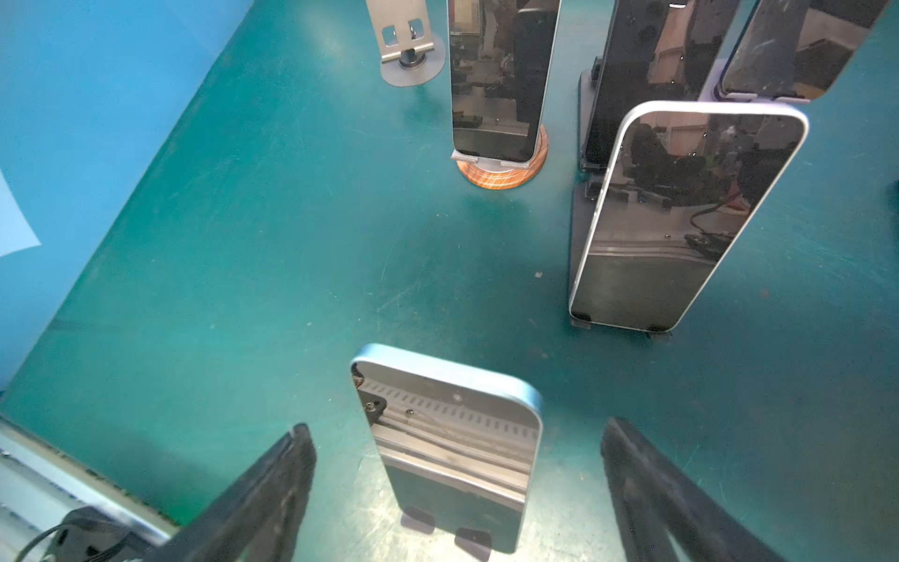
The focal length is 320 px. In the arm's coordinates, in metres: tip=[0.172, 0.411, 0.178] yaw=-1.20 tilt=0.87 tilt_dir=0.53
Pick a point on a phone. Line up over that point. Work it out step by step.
Phone: at (700, 158)
Going straight down, the gripper lands at: (459, 432)
Error right in the image ~ 0.113 m
Error up in the image ~ 0.105 m
Image right, in the arm's axes = (cos(yaw), sin(yaw)) = (cos(-1.20), sin(-1.20)) = (0.362, -0.932)
Image up, in the arm's axes = (-sin(yaw), cos(yaw)) = (0.932, 0.362)
Move = error right * image right + error up * image up = 0.113 * (0.362, -0.932) + 0.105 * (0.932, 0.362) = (0.139, -0.067) m
New position = tip + move = (0.172, 0.411) + (0.139, -0.067) = (0.311, 0.344) m
Distance to move = sqrt(0.139**2 + (-0.067)**2) = 0.154 m
Lined up before moving (within 0.02 m)? 0.154 >= 0.02, so no
